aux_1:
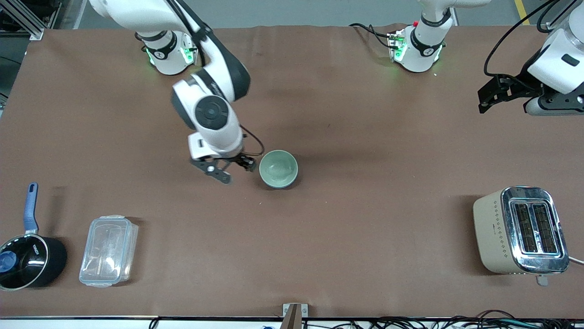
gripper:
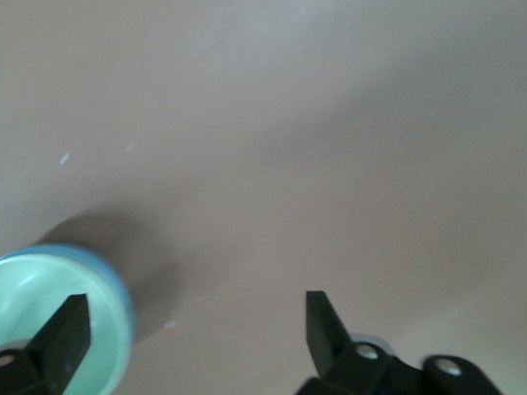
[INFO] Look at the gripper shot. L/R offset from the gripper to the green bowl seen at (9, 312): Left 16 centimeters.
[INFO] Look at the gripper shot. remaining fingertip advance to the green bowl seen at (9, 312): 13 centimeters.
